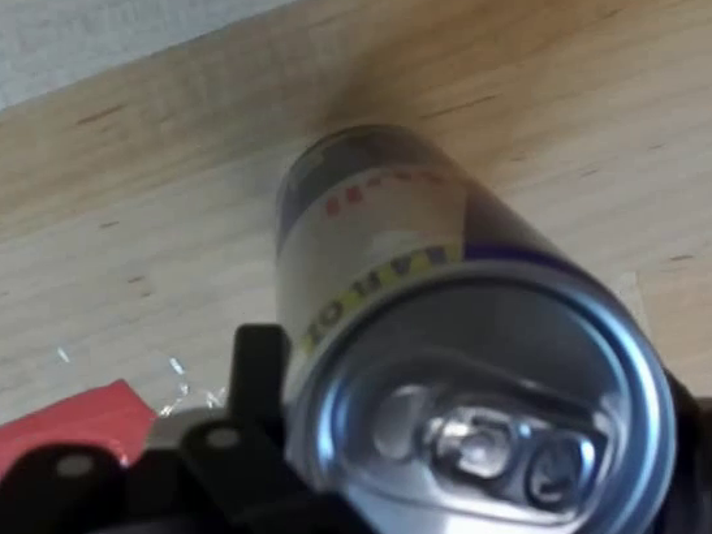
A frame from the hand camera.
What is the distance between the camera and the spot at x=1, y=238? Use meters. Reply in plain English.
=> 0.259 m or so.
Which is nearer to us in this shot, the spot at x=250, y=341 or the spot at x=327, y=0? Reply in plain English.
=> The spot at x=250, y=341 is nearer.
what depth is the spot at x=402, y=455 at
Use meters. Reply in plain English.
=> It's 0.143 m away.
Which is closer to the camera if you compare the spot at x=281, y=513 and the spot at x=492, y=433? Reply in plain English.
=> Going with the spot at x=281, y=513.
